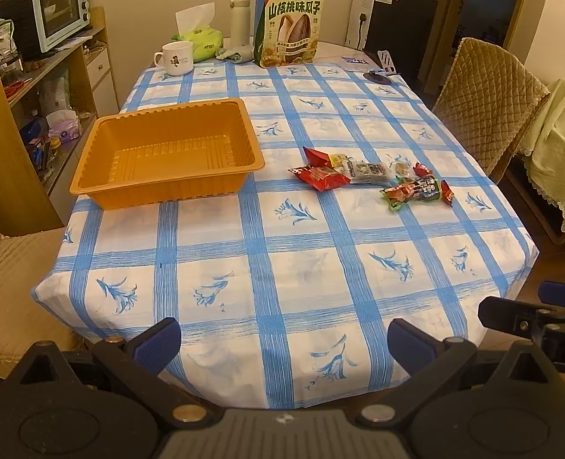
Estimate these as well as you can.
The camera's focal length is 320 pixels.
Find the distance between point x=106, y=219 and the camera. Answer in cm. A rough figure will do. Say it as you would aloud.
forty-two centimetres
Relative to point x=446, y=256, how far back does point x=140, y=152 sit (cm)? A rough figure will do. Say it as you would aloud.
ten centimetres
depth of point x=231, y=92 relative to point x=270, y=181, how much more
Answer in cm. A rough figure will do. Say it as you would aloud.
twenty-one centimetres
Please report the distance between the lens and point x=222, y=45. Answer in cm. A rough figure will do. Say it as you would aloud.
eighty-eight centimetres
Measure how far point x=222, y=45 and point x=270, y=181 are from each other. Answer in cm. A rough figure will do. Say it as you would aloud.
sixty-five centimetres
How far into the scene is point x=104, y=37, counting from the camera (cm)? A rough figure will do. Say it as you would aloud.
one hundred twenty centimetres
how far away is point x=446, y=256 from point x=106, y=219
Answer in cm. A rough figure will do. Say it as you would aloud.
fifty centimetres
